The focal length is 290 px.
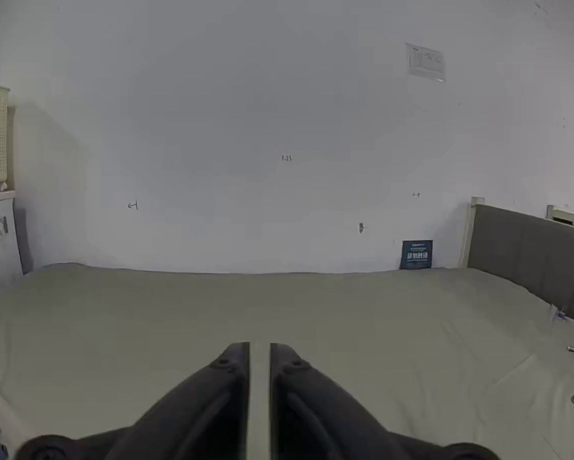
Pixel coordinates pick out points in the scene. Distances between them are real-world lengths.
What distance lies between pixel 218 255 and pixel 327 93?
813 mm

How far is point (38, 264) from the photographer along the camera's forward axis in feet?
3.482

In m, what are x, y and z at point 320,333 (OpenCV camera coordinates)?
(0.088, 0.265, 0.705)

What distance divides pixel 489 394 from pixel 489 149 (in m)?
1.266

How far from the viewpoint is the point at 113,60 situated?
0.938 meters

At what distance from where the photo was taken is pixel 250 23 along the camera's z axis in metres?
0.987

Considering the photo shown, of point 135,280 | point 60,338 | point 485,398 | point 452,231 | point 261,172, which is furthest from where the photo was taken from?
point 452,231

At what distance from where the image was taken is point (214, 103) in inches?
41.11

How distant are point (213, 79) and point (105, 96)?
48.1 cm

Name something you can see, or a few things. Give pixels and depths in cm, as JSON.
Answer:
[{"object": "olive-green bed", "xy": [301, 311], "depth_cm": 82.7}]

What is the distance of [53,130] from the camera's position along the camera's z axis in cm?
95.7

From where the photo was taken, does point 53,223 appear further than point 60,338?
Yes

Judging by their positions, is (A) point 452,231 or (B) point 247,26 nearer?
(B) point 247,26

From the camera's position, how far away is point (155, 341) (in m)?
0.599

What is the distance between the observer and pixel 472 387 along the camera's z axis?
1.531ft

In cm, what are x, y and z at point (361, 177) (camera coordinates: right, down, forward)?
(31.7, -22.0, 118.2)

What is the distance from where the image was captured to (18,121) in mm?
908

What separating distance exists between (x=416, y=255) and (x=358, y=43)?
100.2 centimetres
